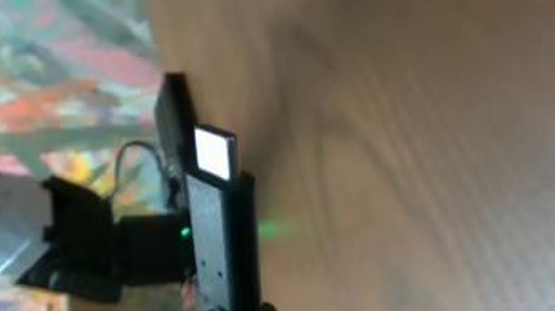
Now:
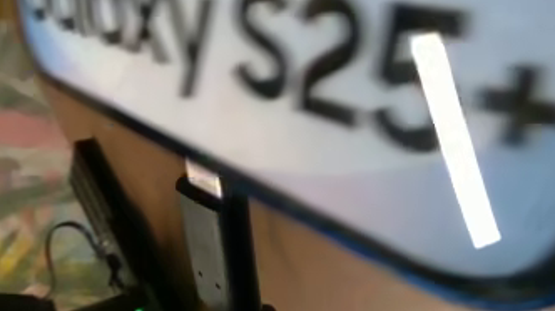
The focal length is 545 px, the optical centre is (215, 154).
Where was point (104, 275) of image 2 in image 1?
[164, 196]
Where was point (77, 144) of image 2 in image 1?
[167, 76]
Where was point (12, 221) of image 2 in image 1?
[104, 155]
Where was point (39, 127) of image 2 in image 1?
[143, 70]
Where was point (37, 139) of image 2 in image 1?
[140, 81]
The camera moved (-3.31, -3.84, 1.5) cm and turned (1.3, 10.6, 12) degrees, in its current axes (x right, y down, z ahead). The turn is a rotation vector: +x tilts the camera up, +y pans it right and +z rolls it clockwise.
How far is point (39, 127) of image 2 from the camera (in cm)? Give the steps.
Match in image 1: (143, 70)
Lens distortion: small
Corrected for the turn = (143, 70) rotated by (-1.3, -10.6, -12) degrees = (22, 107)
Disparity in y = 107 - 127 = -20 px
Pixels from centre = 107 - 154 = -47 px
Depth = (focal length · move down - pixels from centre · move ahead) / disparity = (545 · (-3.84) - (-47) · 1.5) / (-20) = (-2092.8 - (-70.5)) / (-20) = -2022.3 / (-20) = 101.1 cm
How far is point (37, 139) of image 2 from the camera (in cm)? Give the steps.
Match in image 1: (140, 81)
Lens distortion: small
Corrected for the turn = (140, 81) rotated by (-1.3, -10.6, -12) degrees = (21, 119)
Disparity in y = 119 - 139 = -20 px
Pixels from centre = 119 - 154 = -35 px
Depth = (focal length · move down - pixels from centre · move ahead) / disparity = (545 · (-3.84) - (-35) · 1.5) / (-20) = (-2092.8 - (-52.5)) / (-20) = -2040.3 / (-20) = 102.0 cm
